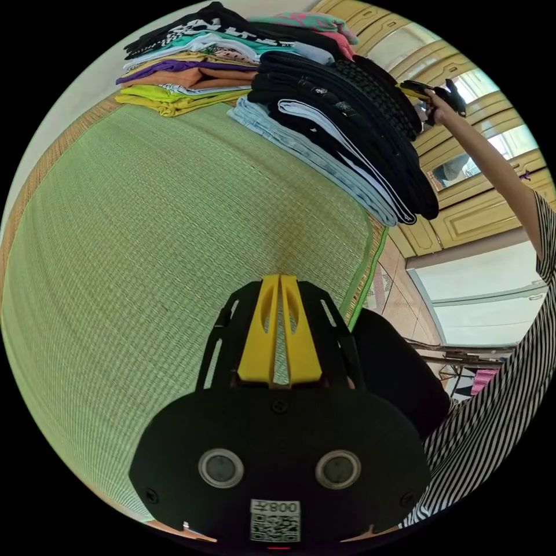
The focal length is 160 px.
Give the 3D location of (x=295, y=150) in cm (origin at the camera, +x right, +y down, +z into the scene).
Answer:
(3.2, -28.2, 28.0)

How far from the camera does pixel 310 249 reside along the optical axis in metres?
0.269

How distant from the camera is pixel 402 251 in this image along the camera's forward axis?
1.471 meters

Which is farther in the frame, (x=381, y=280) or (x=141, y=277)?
(x=381, y=280)

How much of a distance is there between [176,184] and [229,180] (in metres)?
0.092

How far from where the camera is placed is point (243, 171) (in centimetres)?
25.1

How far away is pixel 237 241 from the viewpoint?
233 millimetres

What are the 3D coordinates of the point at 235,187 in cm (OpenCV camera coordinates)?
(-7.7, -16.1, 24.2)

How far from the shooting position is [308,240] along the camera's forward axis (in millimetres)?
271

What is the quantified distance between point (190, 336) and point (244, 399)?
183mm

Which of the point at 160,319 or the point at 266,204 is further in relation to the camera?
the point at 266,204

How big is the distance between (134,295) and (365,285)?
39.6 centimetres

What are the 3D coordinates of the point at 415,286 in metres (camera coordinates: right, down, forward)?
(1.641, 0.041, 1.575)

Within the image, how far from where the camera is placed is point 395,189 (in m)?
0.253

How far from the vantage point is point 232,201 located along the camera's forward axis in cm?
23.8

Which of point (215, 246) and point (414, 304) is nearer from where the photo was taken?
point (215, 246)

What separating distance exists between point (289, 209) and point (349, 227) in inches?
5.24

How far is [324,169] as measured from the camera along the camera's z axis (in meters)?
0.299

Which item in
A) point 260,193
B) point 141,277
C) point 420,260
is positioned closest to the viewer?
point 141,277

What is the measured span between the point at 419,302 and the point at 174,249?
2.388 m

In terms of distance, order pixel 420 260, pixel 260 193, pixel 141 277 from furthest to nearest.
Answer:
pixel 420 260 → pixel 260 193 → pixel 141 277

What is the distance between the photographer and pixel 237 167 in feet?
0.816

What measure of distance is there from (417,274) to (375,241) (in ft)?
5.367
